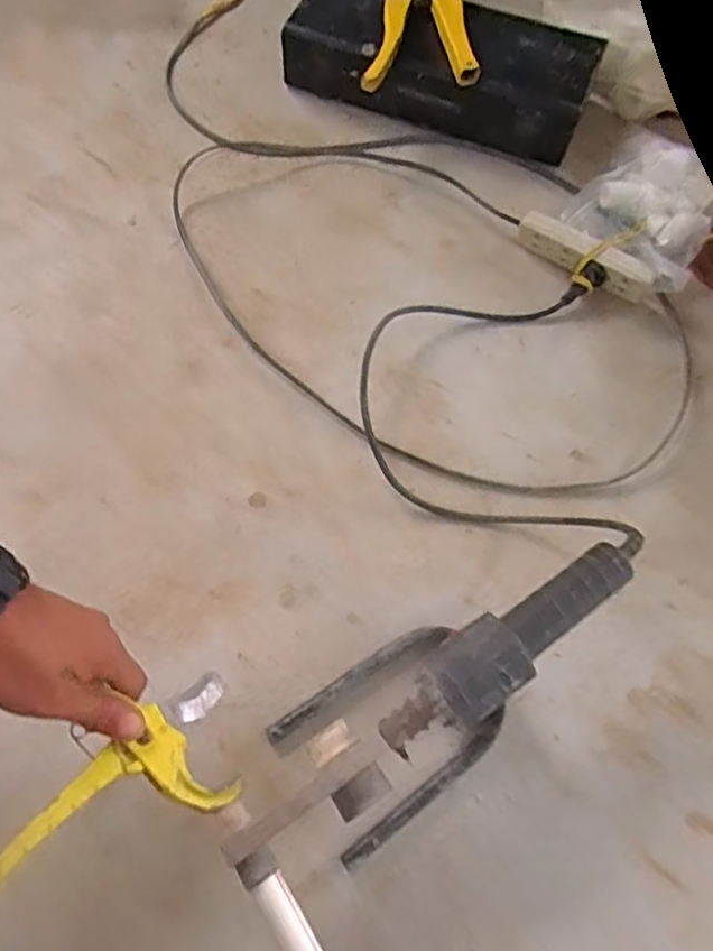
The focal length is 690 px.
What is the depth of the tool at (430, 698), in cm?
48.1
